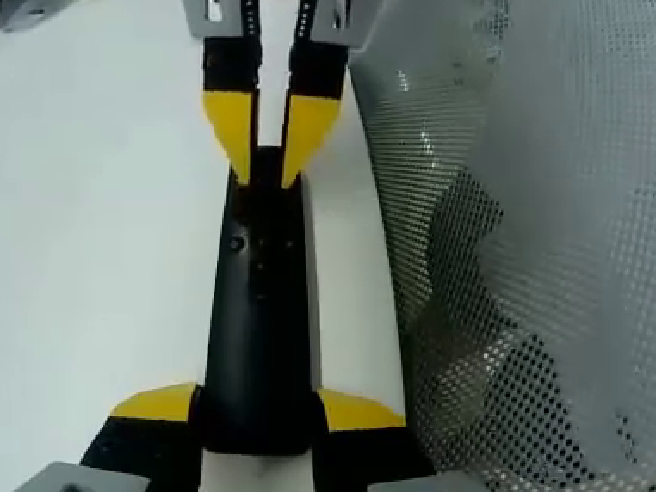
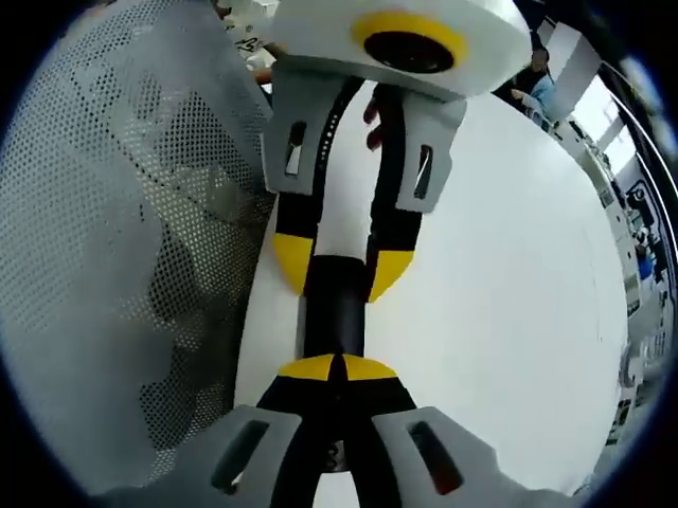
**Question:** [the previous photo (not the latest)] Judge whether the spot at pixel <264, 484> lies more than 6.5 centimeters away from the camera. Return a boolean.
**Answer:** true

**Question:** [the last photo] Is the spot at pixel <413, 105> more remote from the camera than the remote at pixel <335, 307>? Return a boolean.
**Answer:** false

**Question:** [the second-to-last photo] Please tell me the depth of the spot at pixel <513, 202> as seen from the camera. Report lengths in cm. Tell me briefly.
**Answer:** Around 15.2 centimeters.

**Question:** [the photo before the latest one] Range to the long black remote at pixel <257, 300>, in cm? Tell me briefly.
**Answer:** Roughly 13.7 centimeters from the viewpoint.

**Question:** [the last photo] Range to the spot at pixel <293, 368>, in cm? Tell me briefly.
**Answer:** Its depth is about 8.8 centimeters.

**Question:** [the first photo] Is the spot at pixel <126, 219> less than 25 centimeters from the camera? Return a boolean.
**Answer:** true

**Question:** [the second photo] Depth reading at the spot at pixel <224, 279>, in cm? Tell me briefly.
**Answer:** It's 15.8 centimeters away.

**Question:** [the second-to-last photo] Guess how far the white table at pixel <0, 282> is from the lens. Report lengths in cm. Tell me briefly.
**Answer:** About 12.7 centimeters from the camera.

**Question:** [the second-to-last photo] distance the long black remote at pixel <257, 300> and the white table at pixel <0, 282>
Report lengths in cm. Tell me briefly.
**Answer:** About 13.5 centimeters apart.

